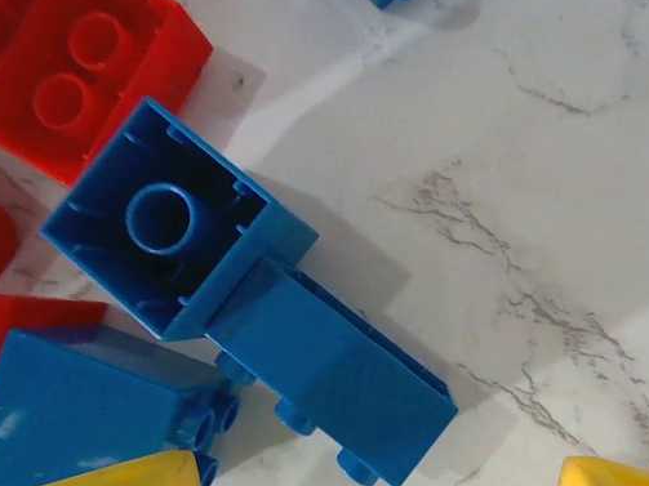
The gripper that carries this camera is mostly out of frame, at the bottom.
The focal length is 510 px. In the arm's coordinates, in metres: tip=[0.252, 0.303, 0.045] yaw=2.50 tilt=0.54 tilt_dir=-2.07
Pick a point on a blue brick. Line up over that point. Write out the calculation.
Blue brick: pixel (343, 380)
Where the gripper would land: (379, 480)
Gap right in the picture ≈ -0.007 m
Gap up in the picture ≈ 0.018 m
Picture right, in the arm's axes = (cos(yaw), sin(yaw)) = (cos(2.50), sin(2.50)) = (-0.801, 0.598)
Picture up, in the arm's axes = (-sin(yaw), cos(yaw)) = (-0.598, -0.801)
Move = gap right × picture right + gap up × picture up = -0.007 × (-0.801, 0.598) + 0.018 × (-0.598, -0.801) = (-0.005, -0.019) m
Goal = tip + move = (0.252, 0.303) + (-0.005, -0.019) = (0.247, 0.284) m
Length of the move = √((-0.005)² + (-0.019)²) = 0.01965 m
Lined up already (within 0.02 m)? 0.01965 < 0.02, so yes
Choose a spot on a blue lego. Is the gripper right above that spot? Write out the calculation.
Blue lego: pixel (88, 397)
Where the gripper would land: (379, 480)
Gap right in the picture ≈ -0.058 m
Gap up in the picture ≈ 0.014 m
Picture right, in the arm's axes = (cos(yaw), sin(yaw)) = (cos(2.50), sin(2.50)) = (-0.801, 0.598)
Picture up, in the arm's axes = (-sin(yaw), cos(yaw)) = (-0.598, -0.801)
Move = gap right × picture right + gap up × picture up = -0.058 × (-0.801, 0.598) + 0.014 × (-0.598, -0.801) = (0.038, -0.046) m
Goal = tip + move = (0.252, 0.303) + (0.038, -0.046) = (0.290, 0.257) m
Length of the move = √(0.038² + (-0.046)²) = 0.060 m
Lined up (within 0.02 m)? 0.060 ≥ 0.02, so no
